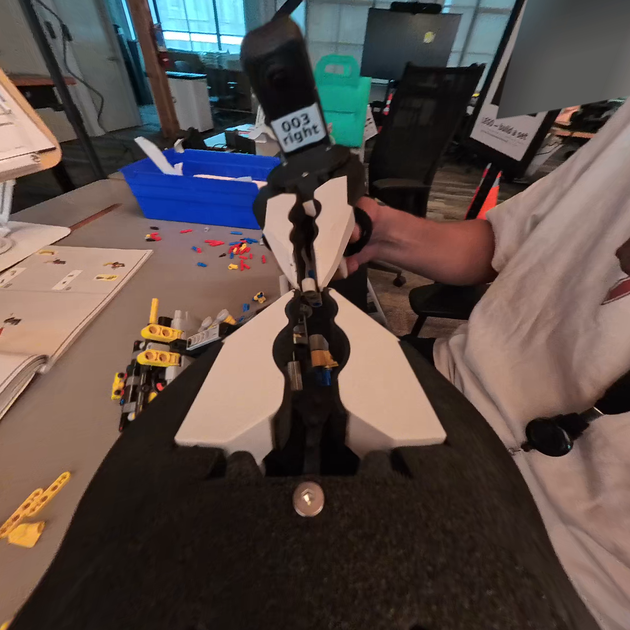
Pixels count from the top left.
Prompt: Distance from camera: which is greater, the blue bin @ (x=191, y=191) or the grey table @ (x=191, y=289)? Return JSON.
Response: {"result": "blue bin"}

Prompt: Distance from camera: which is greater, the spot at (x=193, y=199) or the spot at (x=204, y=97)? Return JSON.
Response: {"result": "spot at (x=204, y=97)"}

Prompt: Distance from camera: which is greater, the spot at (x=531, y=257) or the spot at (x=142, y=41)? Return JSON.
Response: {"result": "spot at (x=142, y=41)"}

